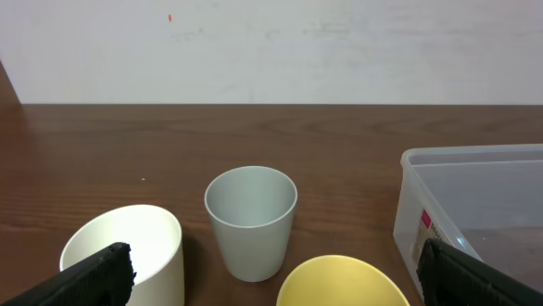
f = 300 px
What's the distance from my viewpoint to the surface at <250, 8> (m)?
around 0.503m

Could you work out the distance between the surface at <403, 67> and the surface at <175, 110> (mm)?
around 439mm

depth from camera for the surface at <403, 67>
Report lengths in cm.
around 55.1cm

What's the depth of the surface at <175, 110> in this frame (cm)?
around 58.8cm

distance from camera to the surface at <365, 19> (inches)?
around 20.0in

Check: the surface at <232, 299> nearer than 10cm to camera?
no

